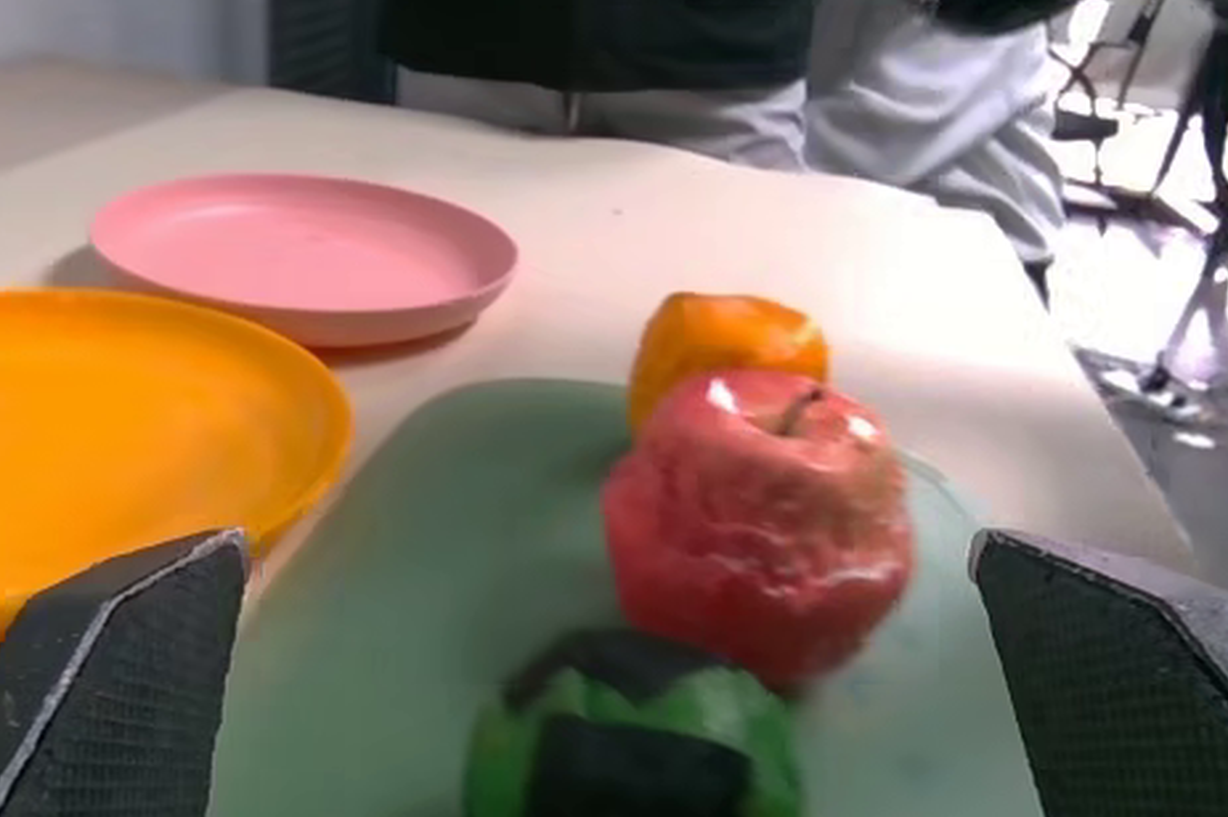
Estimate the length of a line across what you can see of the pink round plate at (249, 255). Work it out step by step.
True span ≈ 18.8 cm
Edge pixels: (95, 241), (507, 279)
Apparent span = √((507 − 95)² + (279 − 241)²) = 414 px
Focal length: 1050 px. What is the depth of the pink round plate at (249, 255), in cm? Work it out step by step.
Distance = focal length × true span ÷ apparent span = 1050 × 18.8 ÷ 414 = 47.7 cm
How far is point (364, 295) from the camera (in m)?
0.478
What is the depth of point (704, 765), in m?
0.176
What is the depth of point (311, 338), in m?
0.418
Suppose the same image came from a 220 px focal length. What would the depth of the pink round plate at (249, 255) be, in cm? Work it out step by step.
Distance = focal length × true span ÷ apparent span = 220 × 18.8 ÷ 414 = 10.0 cm
